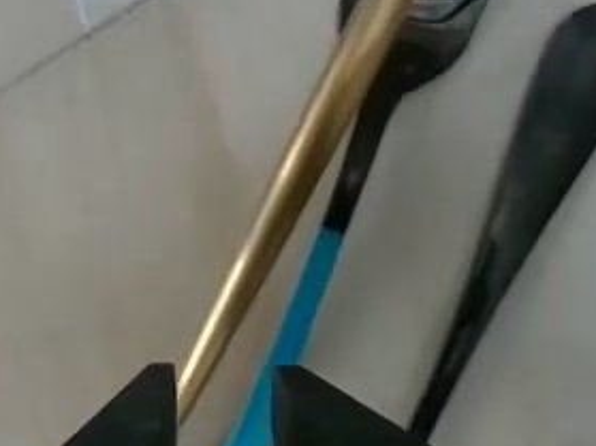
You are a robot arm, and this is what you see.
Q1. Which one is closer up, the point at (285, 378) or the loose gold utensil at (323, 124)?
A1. The point at (285, 378), by the look of it.

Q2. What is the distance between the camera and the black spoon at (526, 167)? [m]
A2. The black spoon at (526, 167) sits about 0.145 m away.

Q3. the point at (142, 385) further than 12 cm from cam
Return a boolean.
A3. False

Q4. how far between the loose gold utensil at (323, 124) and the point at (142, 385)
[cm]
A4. Just about 6.1 cm.

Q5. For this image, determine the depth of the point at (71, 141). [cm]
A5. Looks like 14.1 cm.

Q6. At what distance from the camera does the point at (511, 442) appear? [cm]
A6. It's about 15.2 cm away.

